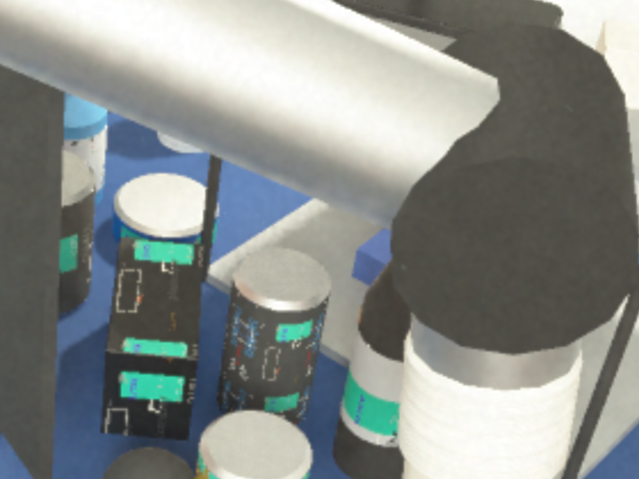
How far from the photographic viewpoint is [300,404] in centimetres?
102.4

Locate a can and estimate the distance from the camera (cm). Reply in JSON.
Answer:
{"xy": [160, 208], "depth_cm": 117.0}

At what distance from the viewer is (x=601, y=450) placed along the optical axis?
1.06 m

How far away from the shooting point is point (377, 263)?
1.15m

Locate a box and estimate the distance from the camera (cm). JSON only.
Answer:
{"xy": [154, 338], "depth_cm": 97.8}

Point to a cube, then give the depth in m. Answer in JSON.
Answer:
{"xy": [635, 60], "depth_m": 0.909}

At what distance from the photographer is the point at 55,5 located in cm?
47.6

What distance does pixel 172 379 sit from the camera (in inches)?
38.54

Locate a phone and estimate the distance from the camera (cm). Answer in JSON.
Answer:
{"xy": [437, 1], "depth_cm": 99.1}
